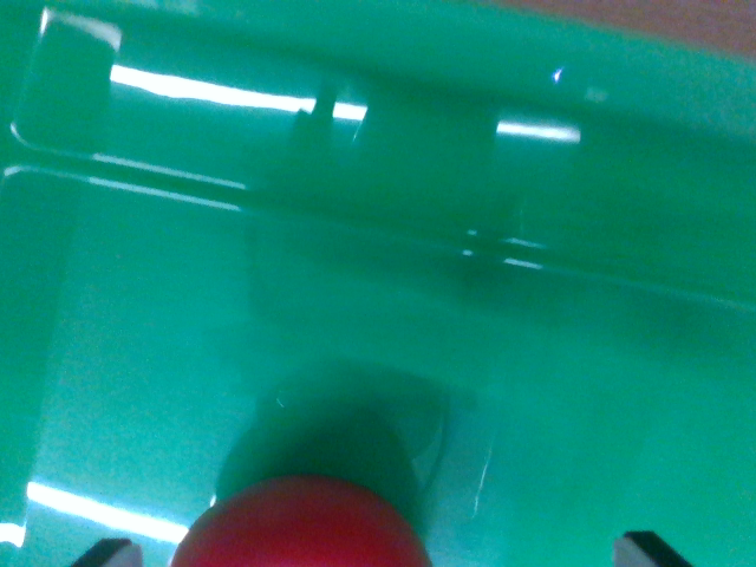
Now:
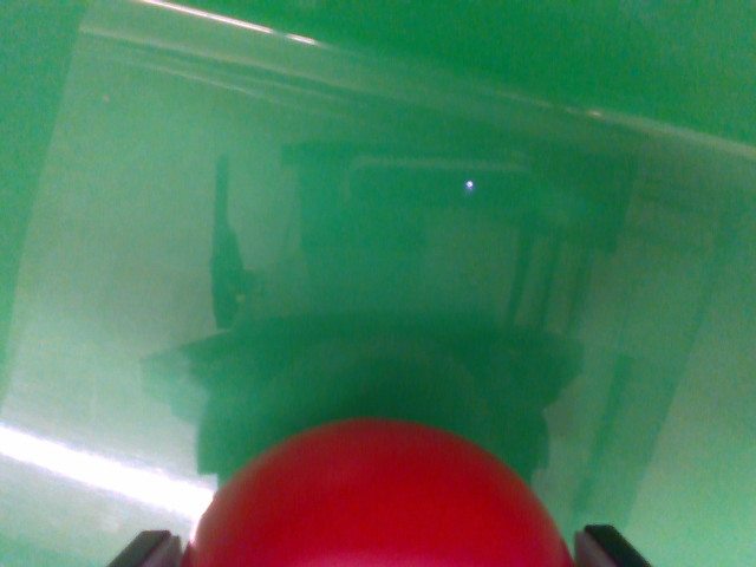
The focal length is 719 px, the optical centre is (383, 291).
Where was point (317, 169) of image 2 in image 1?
[266, 299]
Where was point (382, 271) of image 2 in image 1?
[315, 368]
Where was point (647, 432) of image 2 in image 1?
[513, 476]
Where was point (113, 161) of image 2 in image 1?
[121, 300]
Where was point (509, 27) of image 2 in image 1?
[395, 198]
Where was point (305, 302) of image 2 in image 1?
[261, 393]
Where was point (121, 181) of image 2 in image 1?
[127, 314]
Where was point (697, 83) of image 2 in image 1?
[528, 229]
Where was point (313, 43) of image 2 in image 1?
[260, 213]
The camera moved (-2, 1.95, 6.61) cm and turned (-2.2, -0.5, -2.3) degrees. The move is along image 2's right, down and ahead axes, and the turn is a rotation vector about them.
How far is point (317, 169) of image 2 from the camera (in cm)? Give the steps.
Same point in image 1: (266, 299)
Lens distortion: small
With the camera's turn undone = (266, 299) rotated by (2.2, 0.5, 2.3) degrees = (273, 267)
Parallax in y = 267 - 169 = 98 px
Pixels from centre = 267 - 291 = -24 px
Depth = (focal length * move down - pixels from centre * move ahead) / parallax = (719 * 1.95 - (-24) * 6.61) / 98 = (1402.05 - (-158.64)) / 98 = 1560.69 / 98 = 15.9 cm
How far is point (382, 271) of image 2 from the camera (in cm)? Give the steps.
Same point in image 1: (315, 368)
Lens distortion: small
With the camera's turn undone = (315, 368) rotated by (2.2, 0.5, 2.3) degrees = (319, 337)
Parallax in y = 337 - 271 = 66 px
Pixels from centre = 337 - 291 = 46 px
Depth = (focal length * move down - pixels from centre * move ahead) / parallax = (719 * 1.95 - 46 * 6.61) / 66 = (1402.05 - 304.06) / 66 = 1097.99 / 66 = 16.6 cm
